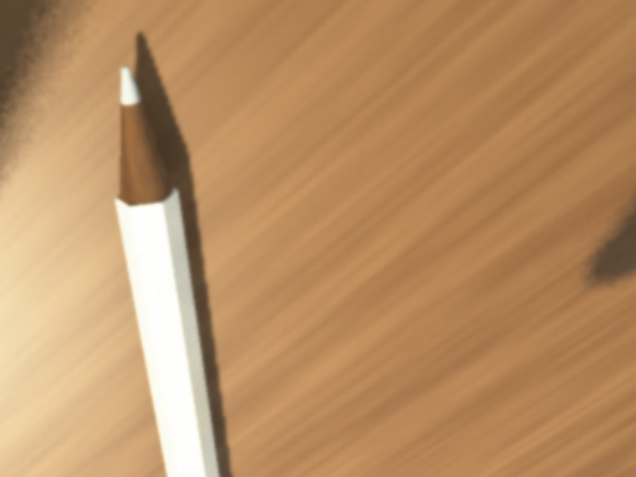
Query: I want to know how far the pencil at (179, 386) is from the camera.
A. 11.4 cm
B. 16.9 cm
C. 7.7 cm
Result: A
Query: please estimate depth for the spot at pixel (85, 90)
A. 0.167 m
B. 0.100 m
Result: B
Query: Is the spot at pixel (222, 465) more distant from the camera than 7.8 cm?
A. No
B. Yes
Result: B
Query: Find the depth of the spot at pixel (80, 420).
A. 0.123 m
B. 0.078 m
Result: A
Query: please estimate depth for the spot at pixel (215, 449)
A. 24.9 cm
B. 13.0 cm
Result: B
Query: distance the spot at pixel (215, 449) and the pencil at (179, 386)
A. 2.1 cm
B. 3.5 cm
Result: A
